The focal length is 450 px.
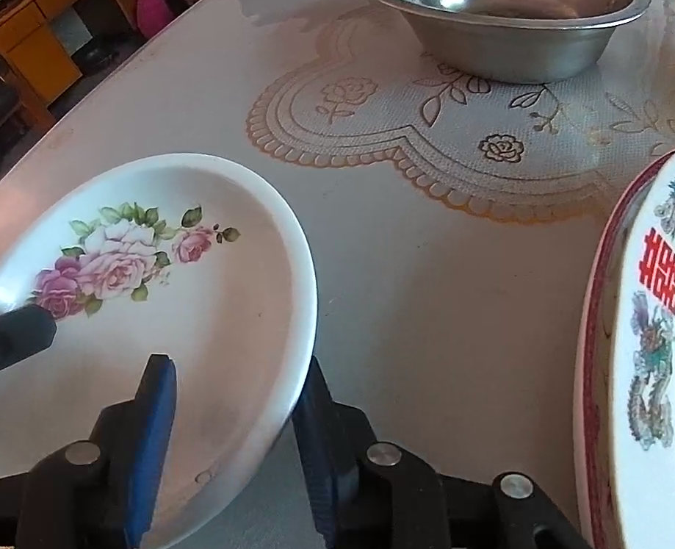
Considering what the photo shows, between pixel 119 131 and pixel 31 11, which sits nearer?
pixel 119 131

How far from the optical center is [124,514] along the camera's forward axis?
63 millimetres

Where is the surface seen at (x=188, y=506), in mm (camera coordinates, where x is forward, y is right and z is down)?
(90, -31, 54)

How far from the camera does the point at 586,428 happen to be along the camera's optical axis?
0.095 m

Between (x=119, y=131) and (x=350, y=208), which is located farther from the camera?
(x=119, y=131)

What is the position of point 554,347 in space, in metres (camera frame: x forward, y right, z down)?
(0.142, 0.076, 0.025)

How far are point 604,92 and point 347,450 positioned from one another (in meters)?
0.232

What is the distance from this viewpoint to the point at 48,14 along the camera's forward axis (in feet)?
6.096

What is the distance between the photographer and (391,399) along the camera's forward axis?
0.144 metres

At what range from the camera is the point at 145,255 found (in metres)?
0.165

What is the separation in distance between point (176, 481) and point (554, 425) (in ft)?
0.383

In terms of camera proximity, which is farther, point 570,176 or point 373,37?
point 373,37

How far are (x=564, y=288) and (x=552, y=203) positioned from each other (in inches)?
1.59

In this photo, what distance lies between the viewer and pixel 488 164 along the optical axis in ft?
0.634

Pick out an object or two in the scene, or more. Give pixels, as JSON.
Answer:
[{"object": "steel bowl", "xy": [506, 14]}]

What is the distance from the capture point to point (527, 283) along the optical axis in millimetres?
157

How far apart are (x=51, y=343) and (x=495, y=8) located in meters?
0.316

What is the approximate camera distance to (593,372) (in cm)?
10.1
